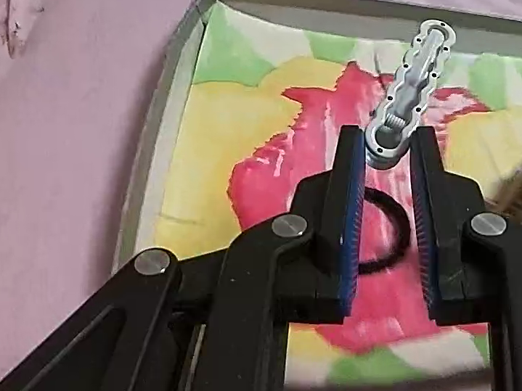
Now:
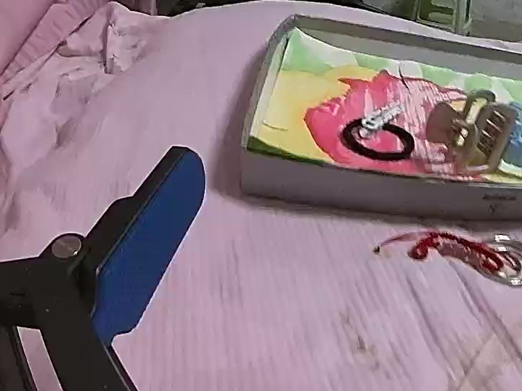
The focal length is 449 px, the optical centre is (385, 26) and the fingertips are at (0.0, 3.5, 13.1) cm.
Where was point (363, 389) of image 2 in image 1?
out of view
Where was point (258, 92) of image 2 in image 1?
[151, 144]
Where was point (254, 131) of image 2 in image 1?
[144, 236]
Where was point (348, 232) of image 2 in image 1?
out of view
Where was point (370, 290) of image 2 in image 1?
out of view
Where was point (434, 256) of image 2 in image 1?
out of view
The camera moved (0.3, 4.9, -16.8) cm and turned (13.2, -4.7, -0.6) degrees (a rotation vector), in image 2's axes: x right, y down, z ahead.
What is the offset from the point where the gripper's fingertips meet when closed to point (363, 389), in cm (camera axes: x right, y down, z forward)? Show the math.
Same point in image 1: out of view, so can't triangulate
Estimated depth: about 13.9 cm
Right of the camera: about -0.9 cm
Down from the camera: about 14.9 cm
Offset = (right, down, depth) - fingertips = (-0.9, 14.9, 13.9) - (0.0, 3.5, 13.1) = (-0.9, 11.4, 0.8) cm
Between the fingers? no
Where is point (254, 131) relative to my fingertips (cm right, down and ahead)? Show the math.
Same point in image 1: (144, 236)
Lens distortion: too large to triangulate
Estimated depth: about 29.6 cm
Right of the camera: about -9.1 cm
Down from the camera: about 7.3 cm
Offset = (right, down, depth) - fingertips = (-9.1, 7.3, 29.6) - (0.0, 3.5, 13.1) = (-9.1, 3.8, 16.5) cm
Between the fingers? no
